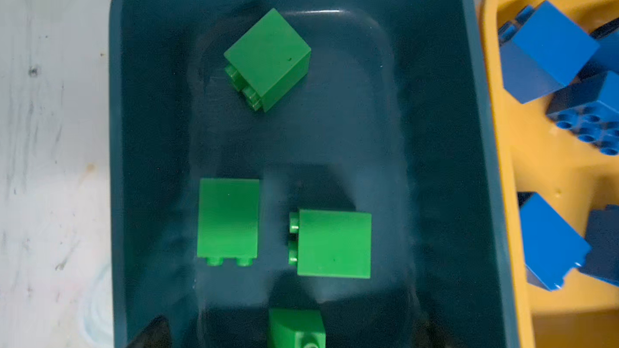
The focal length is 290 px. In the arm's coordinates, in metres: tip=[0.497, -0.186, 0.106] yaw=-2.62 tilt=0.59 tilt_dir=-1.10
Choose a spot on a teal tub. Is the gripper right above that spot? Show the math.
Teal tub: at (448, 100)
Going straight down, the gripper lands at: (282, 262)
Offset right in the picture ≈ 0.084 m
Offset up in the picture ≈ 0.083 m
Picture right, in the arm's axes = (cos(yaw), sin(yaw)) = (cos(-2.62), sin(-2.62)) = (-0.867, -0.498)
Picture up, in the arm's axes = (-sin(yaw), cos(yaw)) = (0.498, -0.867)
Move = offset right * picture right + offset up * picture up = 0.084 * (-0.867, -0.498) + 0.083 * (0.498, -0.867) = (-0.031, -0.114) m
Target = tip + move = (0.497, -0.186) + (-0.031, -0.114) = (0.466, -0.300) m
Distance to move = sqrt((-0.031)^2 + (-0.114)^2) = 0.118 m
Lined up (within 0.02 m)? 0.118 >= 0.02, so no
